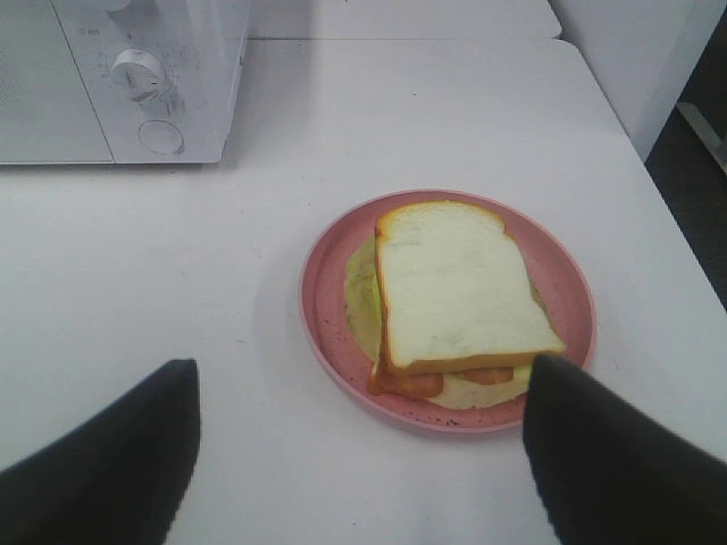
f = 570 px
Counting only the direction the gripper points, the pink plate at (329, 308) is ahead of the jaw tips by 27.7 cm.
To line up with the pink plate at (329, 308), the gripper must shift left.
